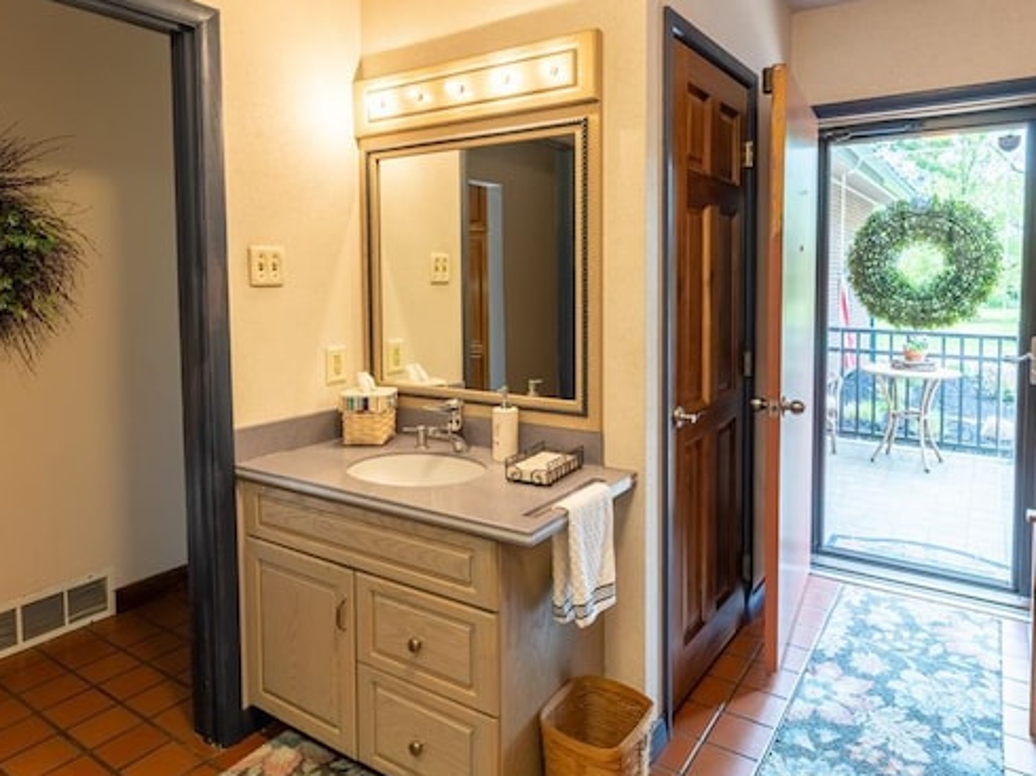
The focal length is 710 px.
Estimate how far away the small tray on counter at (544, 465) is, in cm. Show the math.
Edge pixels: (505, 462), (582, 467)
Actual size ~ 19.5 cm
Apparent size = sqrt((582 - 505)**2 + (467 - 462)**2) = 77 px
Distance from the camera = focal length * actual size / apparent size = 710 * 19.5 / 77 = 179.8 cm
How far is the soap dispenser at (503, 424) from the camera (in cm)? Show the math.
Edge pixels: (506, 385), (504, 463)
Actual size ~ 21.4 cm
Apparent size = sqrt((506 - 504)**2 + (463 - 385)**2) = 78 px
Distance from the camera = focal length * actual size / apparent size = 710 * 21.4 / 78 = 194.8 cm
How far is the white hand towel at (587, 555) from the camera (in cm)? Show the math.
Edge pixels: (584, 486), (583, 628)
Actual size ~ 31.6 cm
Apparent size = sqrt((584 - 583)**2 + (628 - 486)**2) = 142 px
Distance from the camera = focal length * actual size / apparent size = 710 * 31.6 / 142 = 158.0 cm
